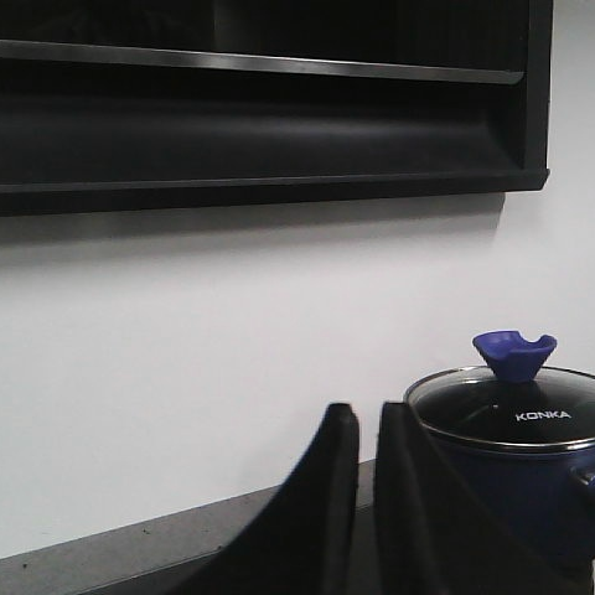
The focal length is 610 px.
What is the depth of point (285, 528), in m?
0.066
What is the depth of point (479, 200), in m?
0.725
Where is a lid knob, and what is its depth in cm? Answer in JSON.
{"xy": [513, 358], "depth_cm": 44.4}
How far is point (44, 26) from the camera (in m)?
0.478
